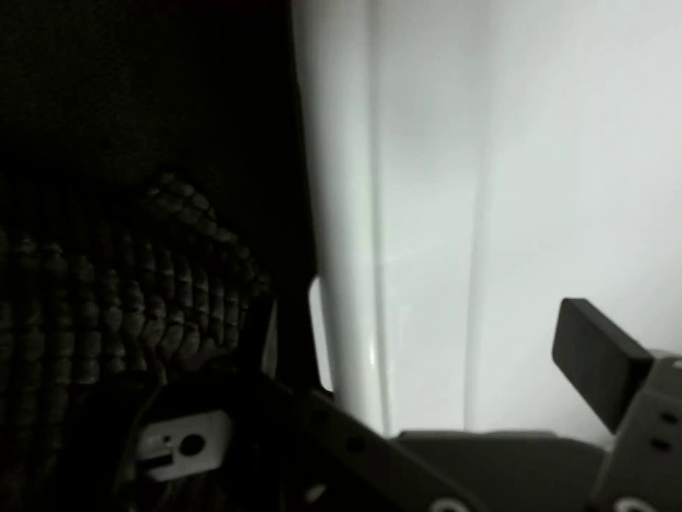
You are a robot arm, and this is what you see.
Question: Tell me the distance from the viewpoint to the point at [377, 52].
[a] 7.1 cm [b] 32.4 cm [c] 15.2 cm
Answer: c

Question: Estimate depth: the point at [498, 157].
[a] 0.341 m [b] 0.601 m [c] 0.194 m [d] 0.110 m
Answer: c

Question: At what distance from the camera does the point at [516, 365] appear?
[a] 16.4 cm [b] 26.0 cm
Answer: b

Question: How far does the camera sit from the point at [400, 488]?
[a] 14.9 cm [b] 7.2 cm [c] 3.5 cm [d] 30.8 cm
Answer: b

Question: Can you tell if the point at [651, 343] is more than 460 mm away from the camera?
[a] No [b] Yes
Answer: a

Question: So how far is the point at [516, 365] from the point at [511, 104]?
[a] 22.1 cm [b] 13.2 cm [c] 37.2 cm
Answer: b

